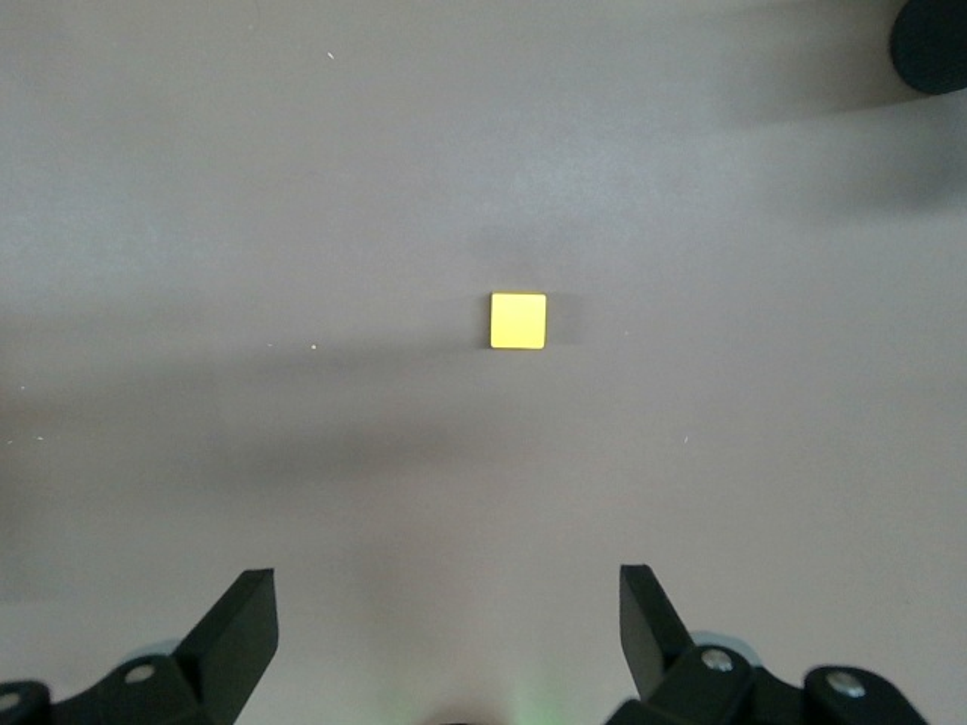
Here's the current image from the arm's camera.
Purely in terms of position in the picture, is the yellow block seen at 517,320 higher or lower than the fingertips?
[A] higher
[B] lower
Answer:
[A]
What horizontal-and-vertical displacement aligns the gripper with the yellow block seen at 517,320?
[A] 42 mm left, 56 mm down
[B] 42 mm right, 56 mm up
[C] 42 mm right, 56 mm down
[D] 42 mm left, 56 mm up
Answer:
[B]
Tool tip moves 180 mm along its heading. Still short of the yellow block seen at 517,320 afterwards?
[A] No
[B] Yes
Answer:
[B]
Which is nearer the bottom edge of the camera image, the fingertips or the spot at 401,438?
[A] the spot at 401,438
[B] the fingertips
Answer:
[B]
